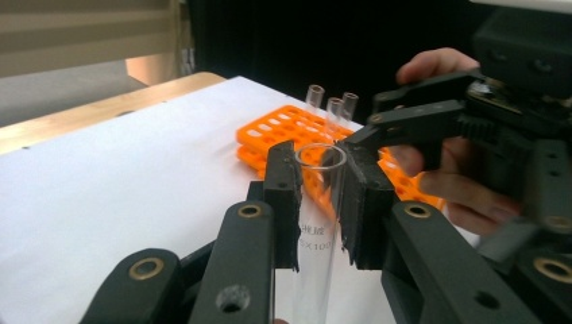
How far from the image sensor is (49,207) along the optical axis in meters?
0.29

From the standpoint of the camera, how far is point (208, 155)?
15.43 inches

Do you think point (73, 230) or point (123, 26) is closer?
point (73, 230)

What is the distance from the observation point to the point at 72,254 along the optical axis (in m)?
0.25

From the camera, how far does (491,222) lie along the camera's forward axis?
0.590ft

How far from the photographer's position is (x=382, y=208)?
7.9 centimetres

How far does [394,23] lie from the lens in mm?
954

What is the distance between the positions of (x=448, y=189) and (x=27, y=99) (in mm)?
2275

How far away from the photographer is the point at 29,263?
0.24 m

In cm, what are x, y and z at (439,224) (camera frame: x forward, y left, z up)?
(6.8, -3.6, -1.5)

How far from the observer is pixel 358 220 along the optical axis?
0.269 feet

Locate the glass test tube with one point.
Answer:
(317, 203)

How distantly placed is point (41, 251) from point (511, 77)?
355mm

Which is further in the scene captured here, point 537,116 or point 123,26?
point 123,26

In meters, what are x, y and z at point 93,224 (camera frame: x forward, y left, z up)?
(0.278, 0.184, -0.060)

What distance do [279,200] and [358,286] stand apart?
8.84 inches

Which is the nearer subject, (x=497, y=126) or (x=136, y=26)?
(x=497, y=126)

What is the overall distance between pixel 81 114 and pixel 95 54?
4.177ft
